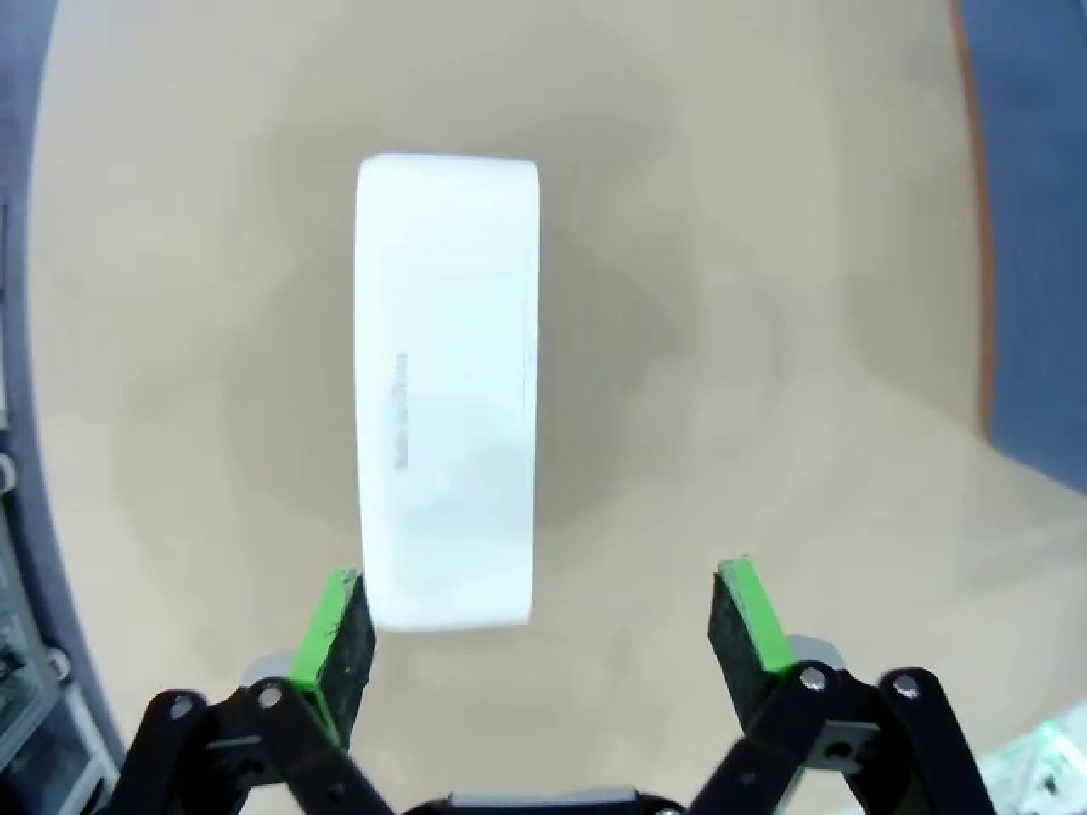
Am I right that the clock is wider than 7cm? Write 1 for yes and 0 for no.
0

So how far away from us is the clock in this picture? Tell me briefly.
The camera depth at the clock is 16cm.

